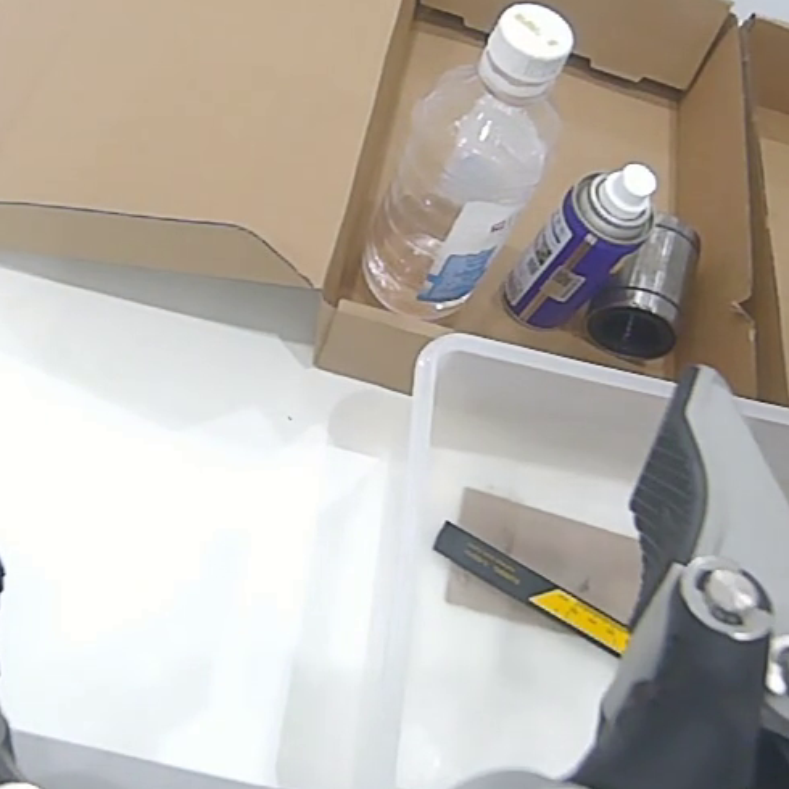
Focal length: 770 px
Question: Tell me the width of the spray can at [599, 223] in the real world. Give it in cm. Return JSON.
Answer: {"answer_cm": 3.8}

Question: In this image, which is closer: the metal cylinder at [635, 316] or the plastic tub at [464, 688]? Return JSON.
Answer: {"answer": "plastic tub"}

